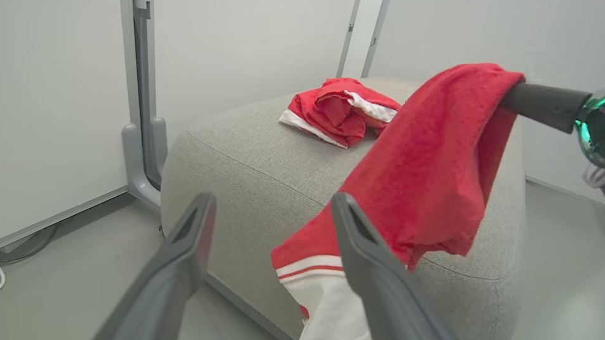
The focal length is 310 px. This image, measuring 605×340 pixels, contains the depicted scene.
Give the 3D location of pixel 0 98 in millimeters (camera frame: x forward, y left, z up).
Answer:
(468, 500, 120)

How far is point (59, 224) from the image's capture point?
700mm

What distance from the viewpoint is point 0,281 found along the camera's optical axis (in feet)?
1.771

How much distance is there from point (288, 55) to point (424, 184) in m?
1.042

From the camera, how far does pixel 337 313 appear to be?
250 millimetres

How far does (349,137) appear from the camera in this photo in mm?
466

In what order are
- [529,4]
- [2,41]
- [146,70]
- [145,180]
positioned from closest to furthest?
[2,41] < [146,70] < [145,180] < [529,4]

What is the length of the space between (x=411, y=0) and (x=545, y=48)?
537mm

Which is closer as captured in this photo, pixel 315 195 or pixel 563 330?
pixel 315 195

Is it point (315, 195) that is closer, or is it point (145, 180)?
point (315, 195)

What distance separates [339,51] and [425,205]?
1.427m

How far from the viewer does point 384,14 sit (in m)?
1.402

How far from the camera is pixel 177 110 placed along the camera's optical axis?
0.810 meters

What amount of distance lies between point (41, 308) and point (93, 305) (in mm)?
90

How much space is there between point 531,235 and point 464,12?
0.870m

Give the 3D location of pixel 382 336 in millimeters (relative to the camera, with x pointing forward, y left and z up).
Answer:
(64, -17, -35)

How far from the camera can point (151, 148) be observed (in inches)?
30.54

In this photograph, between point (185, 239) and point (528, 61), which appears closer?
point (185, 239)

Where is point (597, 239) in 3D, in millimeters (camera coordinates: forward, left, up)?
(1108, -1053, -247)

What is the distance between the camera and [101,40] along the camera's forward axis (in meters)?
0.576

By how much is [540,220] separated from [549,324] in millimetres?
526

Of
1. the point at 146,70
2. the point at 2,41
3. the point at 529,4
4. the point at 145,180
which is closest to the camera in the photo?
the point at 2,41

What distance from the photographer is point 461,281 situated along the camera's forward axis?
1.062 ft
